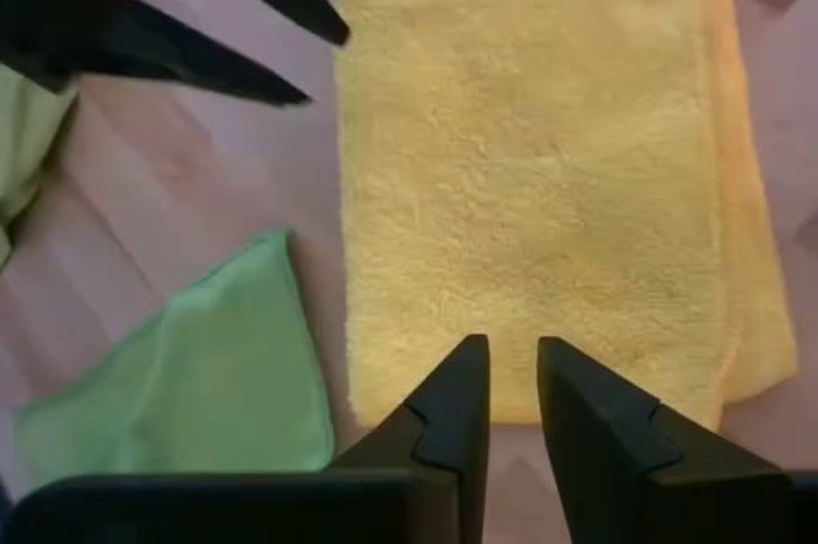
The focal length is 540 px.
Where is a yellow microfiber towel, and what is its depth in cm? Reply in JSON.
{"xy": [556, 213], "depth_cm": 18.7}
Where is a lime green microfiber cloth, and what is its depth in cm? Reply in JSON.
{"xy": [202, 401], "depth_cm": 25.5}
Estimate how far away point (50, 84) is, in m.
0.158
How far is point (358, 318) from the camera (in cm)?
20.7
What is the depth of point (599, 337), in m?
0.179
